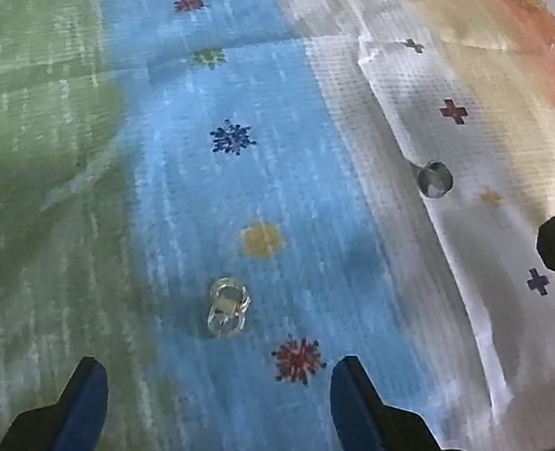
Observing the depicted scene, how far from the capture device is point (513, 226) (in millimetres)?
261

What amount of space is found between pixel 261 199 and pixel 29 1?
216 millimetres

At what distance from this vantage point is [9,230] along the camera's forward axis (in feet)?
0.673

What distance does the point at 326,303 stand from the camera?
0.220 m

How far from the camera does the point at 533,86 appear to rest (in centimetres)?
32.8

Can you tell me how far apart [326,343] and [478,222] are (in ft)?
0.373

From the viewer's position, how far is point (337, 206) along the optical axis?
0.244 meters

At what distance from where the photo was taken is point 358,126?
0.271m

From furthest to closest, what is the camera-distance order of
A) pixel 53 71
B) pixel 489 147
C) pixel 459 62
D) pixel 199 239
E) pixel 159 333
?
pixel 459 62 > pixel 489 147 > pixel 53 71 > pixel 199 239 > pixel 159 333

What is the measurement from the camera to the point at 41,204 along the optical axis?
0.708 feet

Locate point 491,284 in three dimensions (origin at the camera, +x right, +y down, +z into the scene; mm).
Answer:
(113, 30, 239)

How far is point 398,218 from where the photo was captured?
0.247 meters

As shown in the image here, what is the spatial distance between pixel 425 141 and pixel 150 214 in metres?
0.161

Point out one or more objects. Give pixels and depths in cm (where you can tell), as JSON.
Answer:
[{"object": "striped cloth", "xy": [19, 217], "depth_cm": 20.9}, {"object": "clear ring", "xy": [228, 307]}]

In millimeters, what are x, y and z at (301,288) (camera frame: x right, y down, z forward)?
(11, 29, 221)

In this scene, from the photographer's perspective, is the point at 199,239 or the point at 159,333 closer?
the point at 159,333

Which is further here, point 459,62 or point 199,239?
point 459,62

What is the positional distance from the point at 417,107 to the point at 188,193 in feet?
0.494
